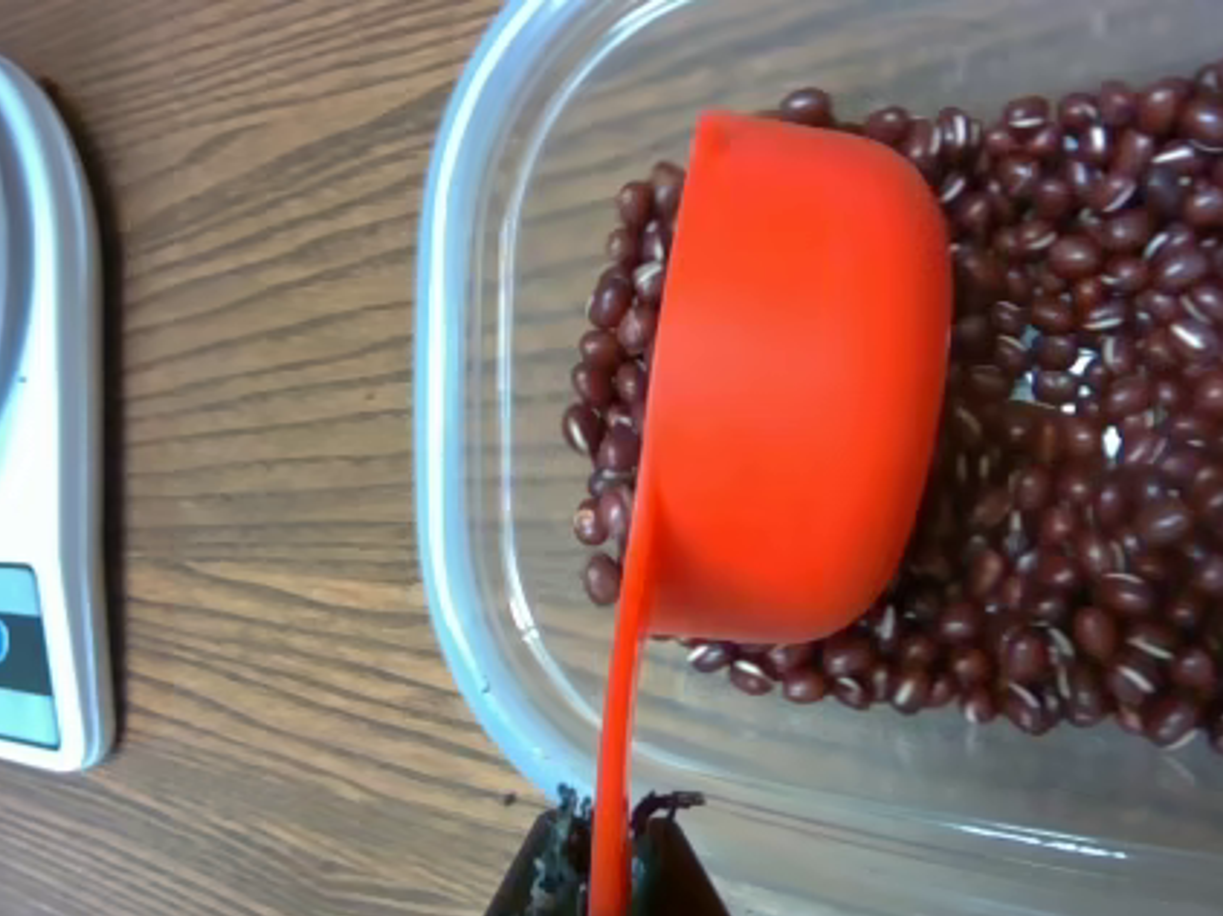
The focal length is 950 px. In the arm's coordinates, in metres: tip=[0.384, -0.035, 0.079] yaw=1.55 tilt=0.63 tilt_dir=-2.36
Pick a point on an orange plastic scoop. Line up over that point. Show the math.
Orange plastic scoop: at (807, 291)
Going straight down, the gripper lands at: (853, 706)
Error right in the image ~ 0.016 m (measured in the arm's xy plane; from this camera angle, the point appears left of the landing spot)
Error up in the image ~ 0.057 m
Image right, in the arm's axes = (cos(yaw), sin(yaw)) = (cos(1.55), sin(1.55)) = (0.021, 1.000)
Image up, in the arm's axes = (-sin(yaw), cos(yaw)) = (-1.000, 0.021)
Move = error right * image right + error up * image up = 0.016 * (0.021, 1.000) + 0.057 * (-1.000, 0.021) = (-0.057, 0.017) m
Target = tip + move = (0.384, -0.035) + (-0.057, 0.017) = (0.327, -0.018) m
Distance to move = sqrt((-0.057)**2 + 0.017**2) = 0.059 m
Lined up before the move (within 0.02 m)? 0.059 >= 0.02, so no
